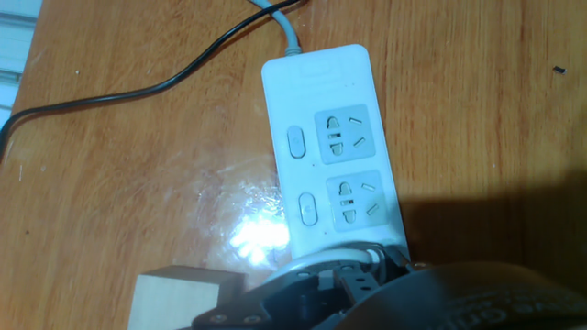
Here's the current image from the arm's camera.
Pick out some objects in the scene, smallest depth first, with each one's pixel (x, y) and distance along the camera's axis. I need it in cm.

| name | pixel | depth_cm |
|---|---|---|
| wooden block | [170, 297] | 23.4 |
| white power strip | [336, 178] | 25.3 |

